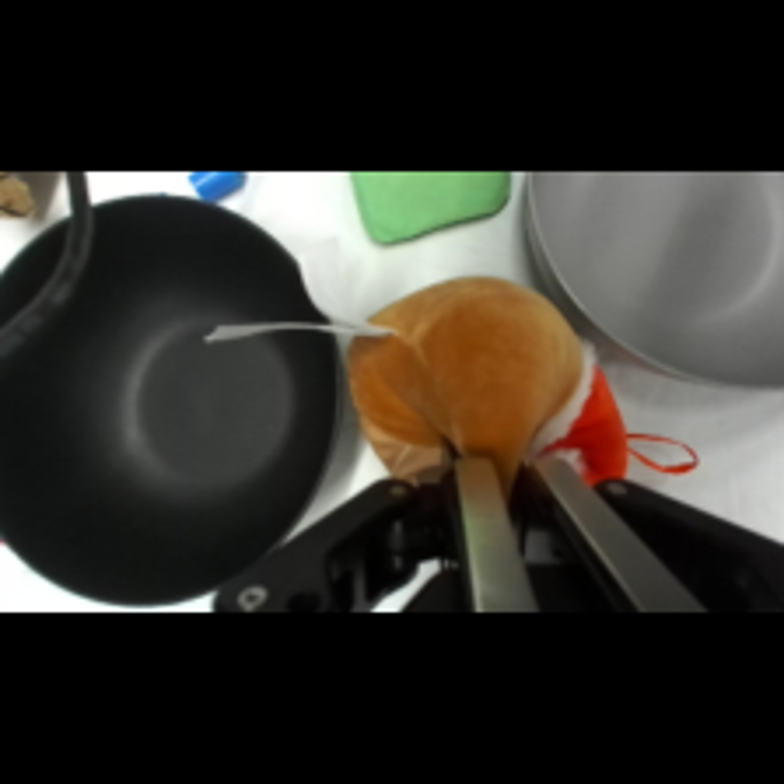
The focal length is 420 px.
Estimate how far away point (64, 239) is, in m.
0.19
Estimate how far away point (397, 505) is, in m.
0.10
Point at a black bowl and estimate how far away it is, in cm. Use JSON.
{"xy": [159, 393], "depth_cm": 24.1}
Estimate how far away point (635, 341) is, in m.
0.20
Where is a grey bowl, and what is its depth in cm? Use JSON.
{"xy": [673, 264], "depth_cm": 21.3}
